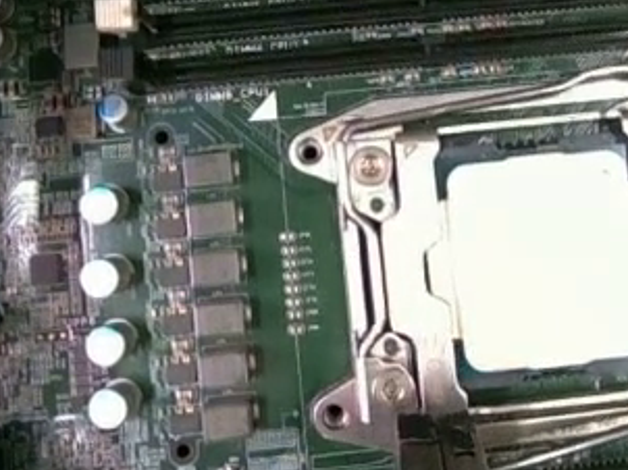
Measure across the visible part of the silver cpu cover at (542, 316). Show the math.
Actual size ~ 7.8 cm
Edge pixels: (511, 88), (561, 457)
Size in the image = sqrt((561 - 511)**2 + (457 - 88)**2) = 372 px
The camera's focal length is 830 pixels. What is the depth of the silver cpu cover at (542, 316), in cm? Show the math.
Distance from the camera = focal length * actual size / size in the image = 830 * 7.8 / 372 = 17.4 cm
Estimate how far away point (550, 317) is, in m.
0.169
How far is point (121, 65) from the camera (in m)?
0.162
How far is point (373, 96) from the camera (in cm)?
18.1
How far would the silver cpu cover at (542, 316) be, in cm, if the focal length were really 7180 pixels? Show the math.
Distance from the camera = focal length * actual size / size in the image = 7180 * 7.8 / 372 = 150.5 cm
